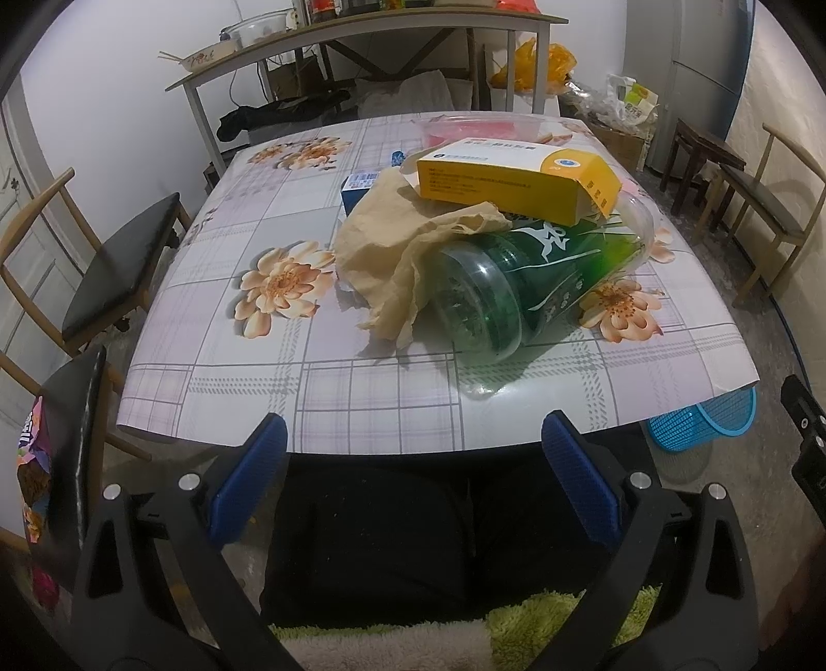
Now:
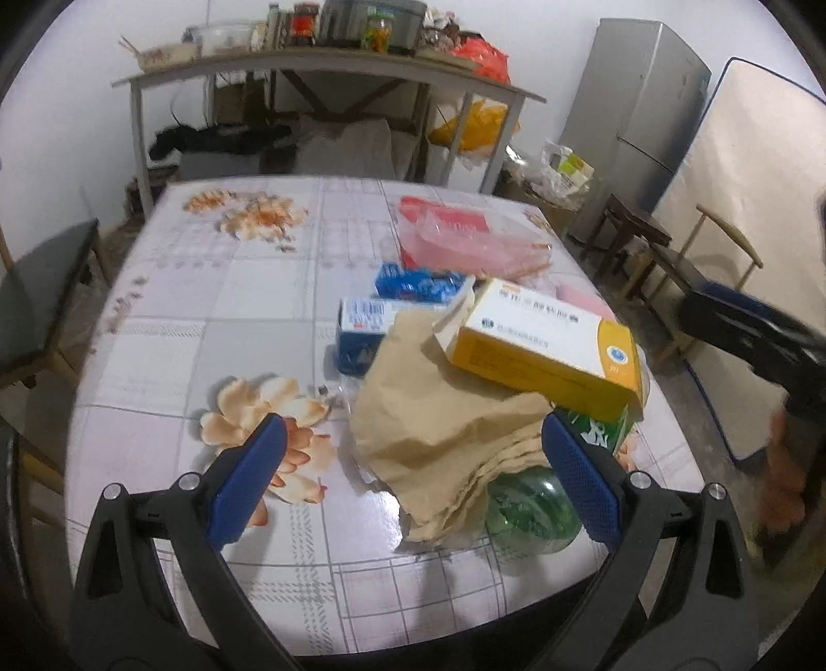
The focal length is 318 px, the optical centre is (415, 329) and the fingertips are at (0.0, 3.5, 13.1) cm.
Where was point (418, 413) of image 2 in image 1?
[383, 230]
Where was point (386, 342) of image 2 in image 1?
[369, 190]
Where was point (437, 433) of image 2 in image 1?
[394, 239]
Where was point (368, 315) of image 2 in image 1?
[365, 180]
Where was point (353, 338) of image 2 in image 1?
[350, 195]
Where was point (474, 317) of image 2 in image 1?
[430, 155]
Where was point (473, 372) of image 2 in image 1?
[437, 199]
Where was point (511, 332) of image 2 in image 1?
[458, 157]
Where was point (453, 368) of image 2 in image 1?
[422, 200]
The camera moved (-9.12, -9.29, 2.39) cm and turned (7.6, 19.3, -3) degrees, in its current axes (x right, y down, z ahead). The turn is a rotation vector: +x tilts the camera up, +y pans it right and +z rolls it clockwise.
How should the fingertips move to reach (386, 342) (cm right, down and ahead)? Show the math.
Same point in image 1: (369, 190)
Lens distortion: small
With the camera's turn undone = (369, 190) rotated by (-7.6, -19.3, 3) degrees = (262, 221)
Parallax in x = 262 - 386 = -124 px
Pixels from centre = 262 - 415 = -153 px
Depth = (focal length · move right - pixels from centre · move ahead) / parallax = (318 · (-9.12) - (-153) · 2.39) / (-124) = (-2900.16 - (-365.67)) / (-124) = -2534.49 / (-124) = 20.4 cm
Right of the camera = (x - centre x) · depth / focal length = (386 - 415) · 20.4 / 318 = -1.9 cm
Down from the camera = (y - centre y) · depth / focal length = (342 - 329) · 20.4 / 318 = 0.8 cm
Offset = (right, down, depth) - fingertips = (-1.9, 0.8, 20.4) - (0.0, 3.5, 13.1) = (-1.9, -2.7, 7.3) cm
Between the fingers? no
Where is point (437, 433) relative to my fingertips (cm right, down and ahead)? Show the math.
Same point in image 1: (394, 239)
Lens distortion: small
With the camera's turn undone = (394, 239) rotated by (-7.6, -19.3, 3) degrees = (286, 274)
Parallax in y = 274 - 433 = -159 px
Pixels from centre = 274 - 329 = -55 px
Depth = (focal length · move down - pixels from centre · move ahead) / parallax = (318 · (-9.29) - (-55) · 2.39) / (-159) = (-2954.22 - (-131.45)) / (-159) = -2822.77 / (-159) = 17.8 cm
Right of the camera ≈ 1.3 cm
Down from the camera ≈ 6.0 cm
Offset = (right, down, depth) - fingertips = (1.3, 6.0, 17.8) - (0.0, 3.5, 13.1) = (1.3, 2.5, 4.7) cm
Between the fingers? no
